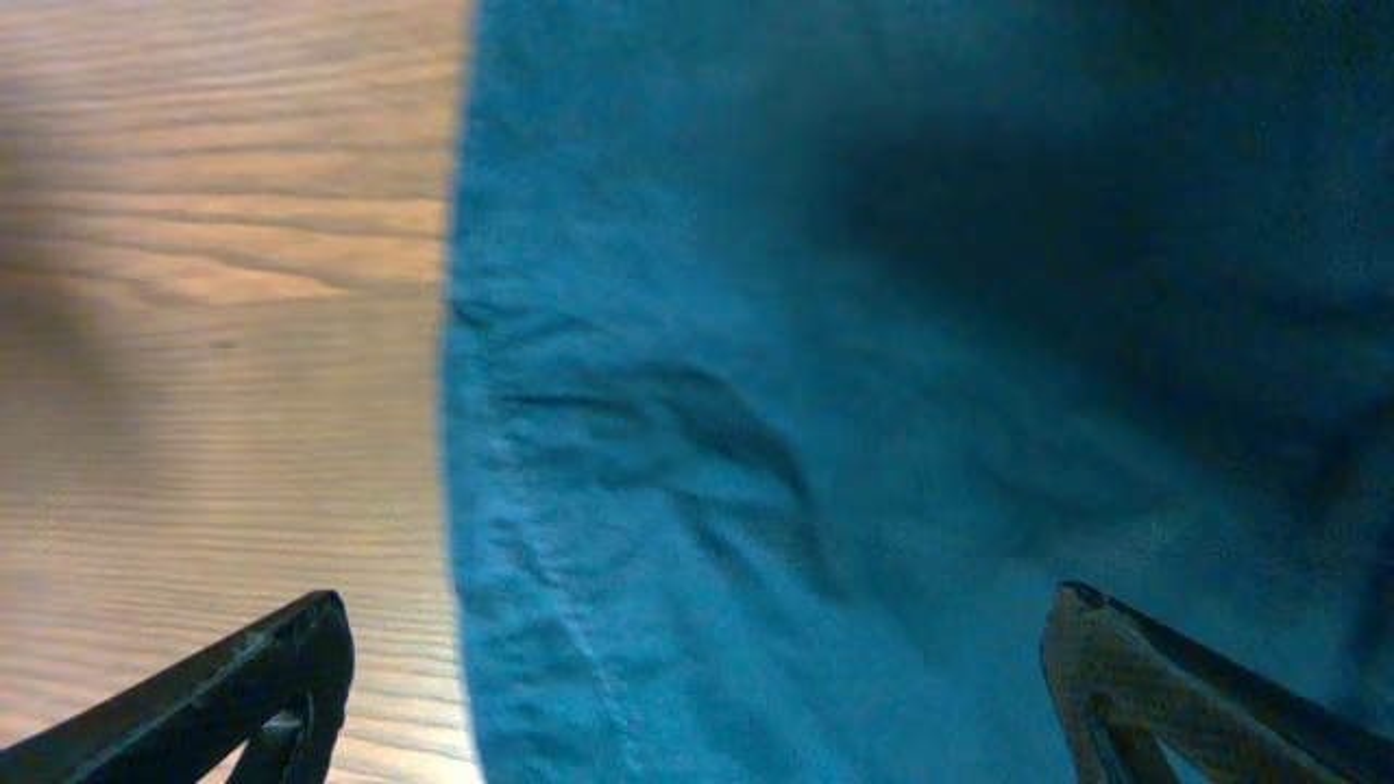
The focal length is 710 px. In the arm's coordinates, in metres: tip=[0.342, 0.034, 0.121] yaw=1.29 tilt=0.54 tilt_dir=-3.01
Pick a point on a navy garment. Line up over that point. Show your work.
Navy garment: pixel (922, 325)
Where the gripper would land: (787, 527)
Error right in the image: about 0.041 m
Error up in the image: about 0.062 m
Image right, in the arm's axes = (cos(yaw), sin(yaw)) = (cos(1.29), sin(1.29)) = (0.277, 0.961)
Image up, in the arm's axes = (-sin(yaw), cos(yaw)) = (-0.961, 0.277)
Move = error right * image right + error up * image up = 0.041 * (0.277, 0.961) + 0.062 * (-0.961, 0.277) = (-0.048, 0.057) m
Goal = tip + move = (0.342, 0.034) + (-0.048, 0.057) = (0.294, 0.091) m
Distance to move = sqrt((-0.048)^2 + 0.057^2) = 0.075 m
Lined up to begin with (within 0.02 m)? 0.075 >= 0.02, so no
